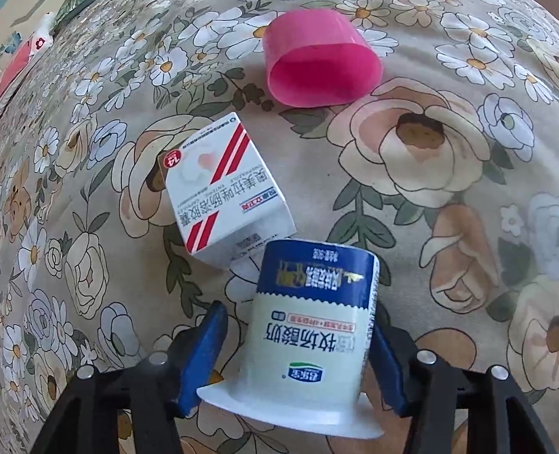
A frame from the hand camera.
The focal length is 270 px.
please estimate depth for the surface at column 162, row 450 4.0 centimeters
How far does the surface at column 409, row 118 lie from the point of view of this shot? 13.6 centimeters
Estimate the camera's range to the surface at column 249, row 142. 11.0 centimeters
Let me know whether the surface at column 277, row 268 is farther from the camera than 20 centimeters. no
